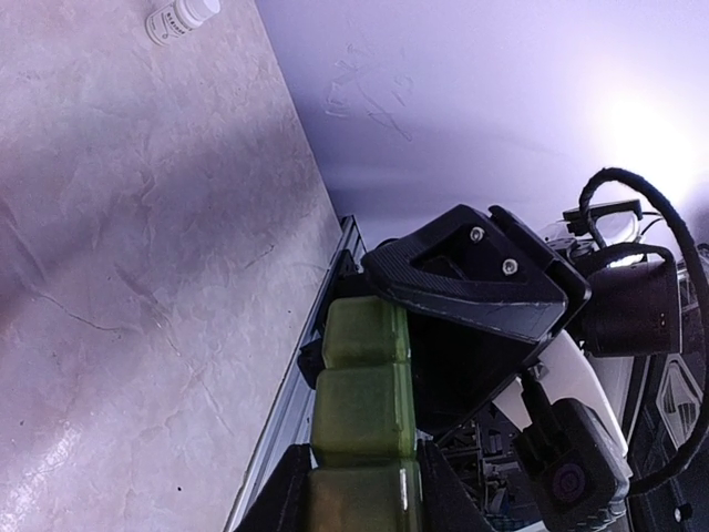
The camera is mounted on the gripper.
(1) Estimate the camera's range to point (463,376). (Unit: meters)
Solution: 0.170
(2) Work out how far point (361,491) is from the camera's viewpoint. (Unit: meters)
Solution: 0.070
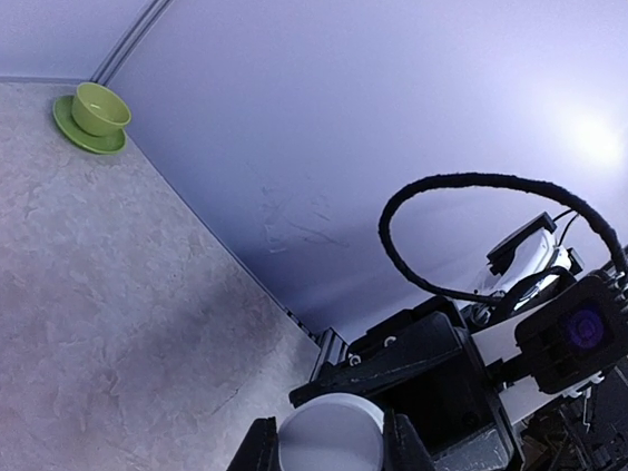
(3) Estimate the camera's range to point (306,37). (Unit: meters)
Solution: 0.656
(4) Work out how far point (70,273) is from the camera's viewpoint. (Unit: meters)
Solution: 0.395
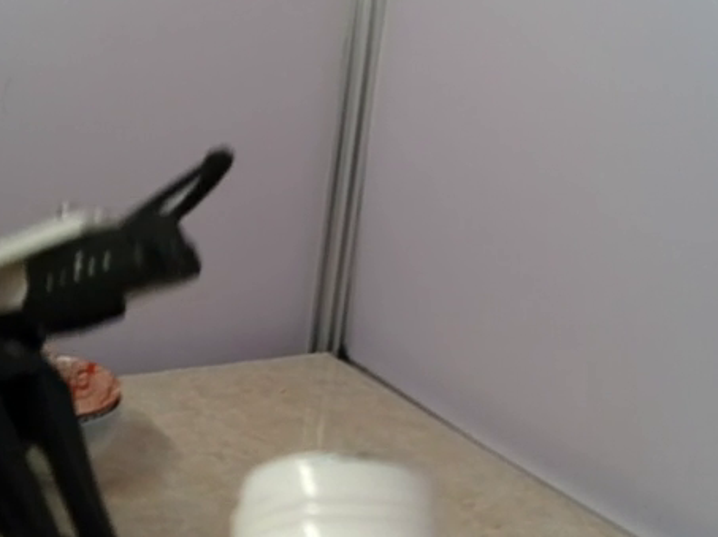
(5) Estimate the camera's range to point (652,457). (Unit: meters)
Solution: 0.682
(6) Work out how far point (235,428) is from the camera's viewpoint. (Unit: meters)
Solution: 0.758
